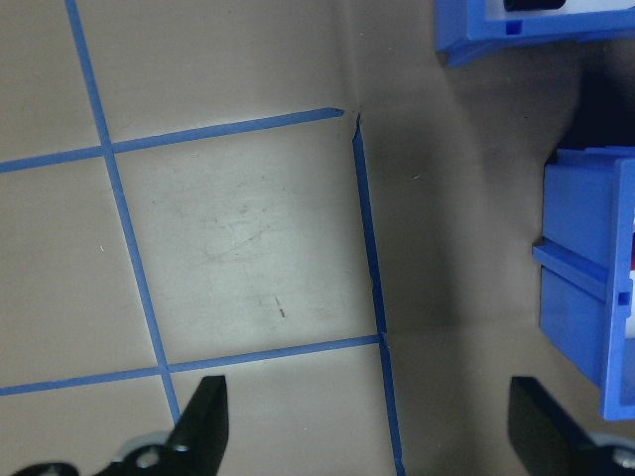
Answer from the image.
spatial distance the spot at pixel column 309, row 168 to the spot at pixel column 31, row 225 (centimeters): 28.7
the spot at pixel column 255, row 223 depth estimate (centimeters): 46.2
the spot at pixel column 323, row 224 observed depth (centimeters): 46.2
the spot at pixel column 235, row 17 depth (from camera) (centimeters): 41.7
